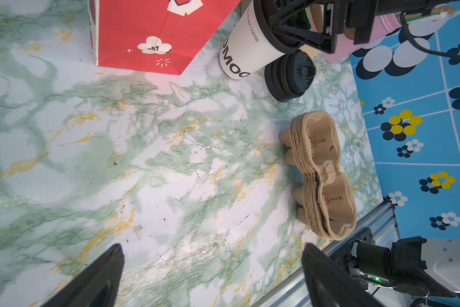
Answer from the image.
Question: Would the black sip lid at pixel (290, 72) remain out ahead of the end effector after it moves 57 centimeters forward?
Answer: No

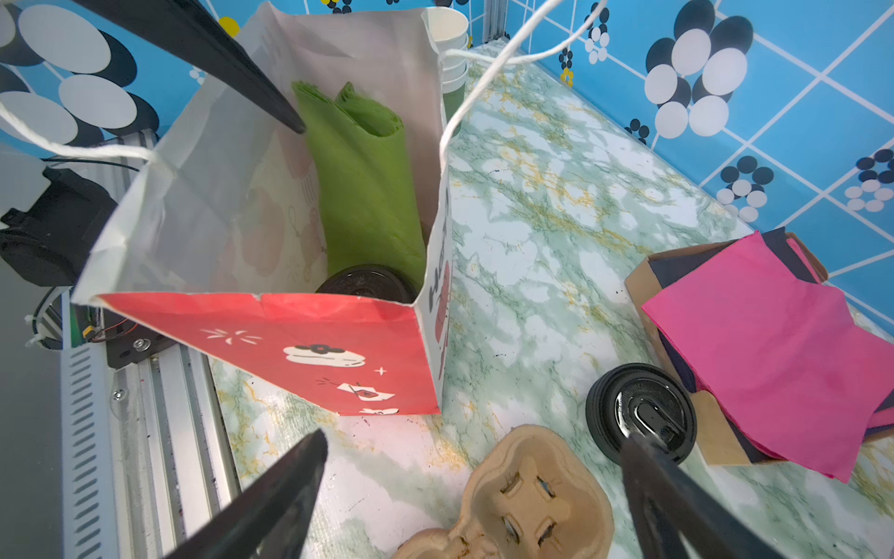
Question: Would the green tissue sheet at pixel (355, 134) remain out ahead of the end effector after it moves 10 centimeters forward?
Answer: Yes

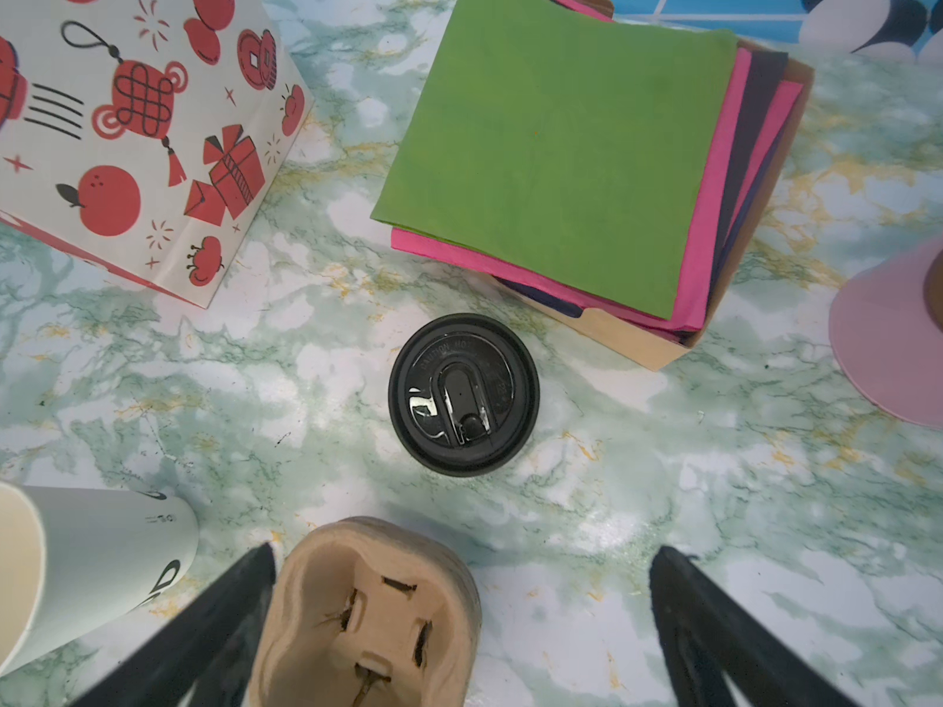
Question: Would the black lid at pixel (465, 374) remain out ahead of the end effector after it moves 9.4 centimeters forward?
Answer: Yes

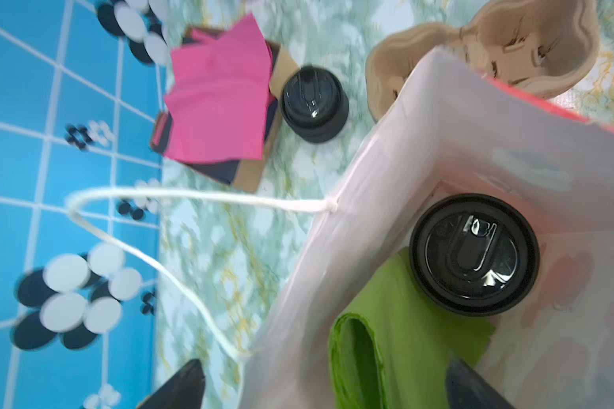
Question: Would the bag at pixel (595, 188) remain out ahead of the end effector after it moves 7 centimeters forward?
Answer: No

